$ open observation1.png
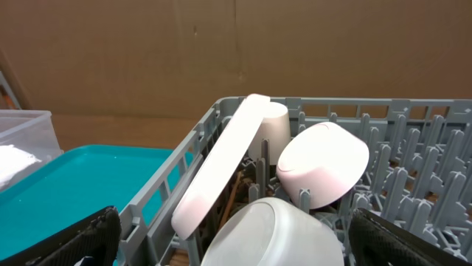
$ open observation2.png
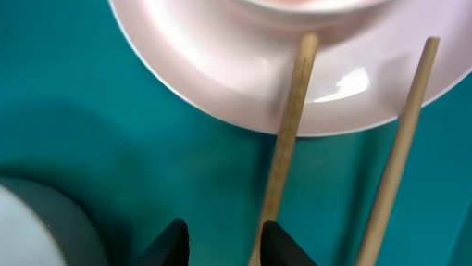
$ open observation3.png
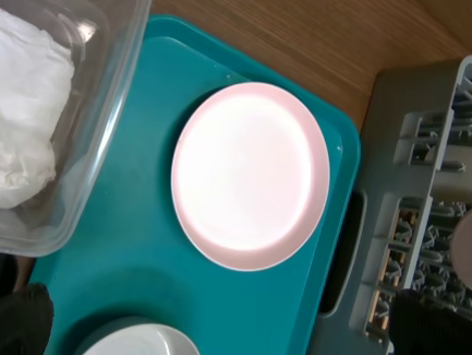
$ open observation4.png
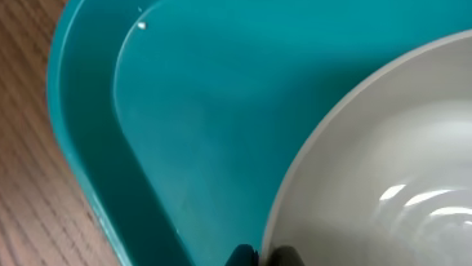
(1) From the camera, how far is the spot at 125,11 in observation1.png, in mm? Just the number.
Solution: 588
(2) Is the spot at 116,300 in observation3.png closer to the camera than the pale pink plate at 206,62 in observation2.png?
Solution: no
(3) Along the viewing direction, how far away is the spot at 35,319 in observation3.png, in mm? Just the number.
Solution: 85
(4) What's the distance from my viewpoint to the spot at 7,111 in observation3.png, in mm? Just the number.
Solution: 238
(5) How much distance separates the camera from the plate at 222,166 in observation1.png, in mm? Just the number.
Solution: 200
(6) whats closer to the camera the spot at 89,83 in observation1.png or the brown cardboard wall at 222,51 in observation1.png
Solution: brown cardboard wall at 222,51 in observation1.png
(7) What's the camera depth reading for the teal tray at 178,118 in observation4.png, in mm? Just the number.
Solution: 143
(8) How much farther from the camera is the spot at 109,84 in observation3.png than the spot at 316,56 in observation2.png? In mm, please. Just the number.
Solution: 67
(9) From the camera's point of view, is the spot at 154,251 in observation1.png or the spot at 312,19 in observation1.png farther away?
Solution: spot at 312,19 in observation1.png
